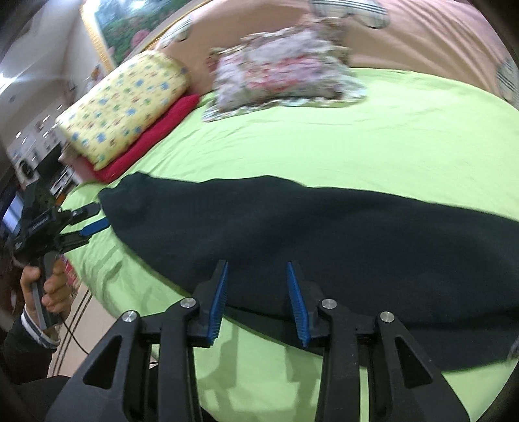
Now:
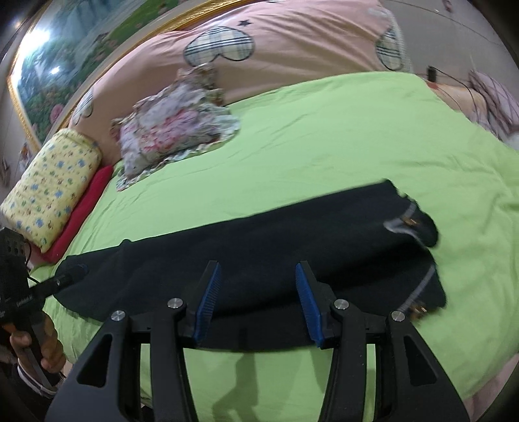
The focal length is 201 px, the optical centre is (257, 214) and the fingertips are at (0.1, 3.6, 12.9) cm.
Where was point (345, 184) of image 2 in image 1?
[489, 206]
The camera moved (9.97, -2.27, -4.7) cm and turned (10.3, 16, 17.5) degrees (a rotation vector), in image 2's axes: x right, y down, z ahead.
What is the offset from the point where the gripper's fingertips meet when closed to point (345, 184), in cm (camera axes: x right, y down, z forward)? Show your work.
Same point in image 1: (489, 206)
Lens distortion: too large to triangulate
Depth ≈ 22.9 cm
Right of the camera ≈ 10.8 cm
Down from the camera ≈ -3.7 cm
From the fingertips = (right, down, depth) - fingertips = (10.8, -3.7, 22.9) - (0.1, 3.6, 12.9) = (10.7, -7.3, 10.0) cm
Would closing now pinch that exact spot? no
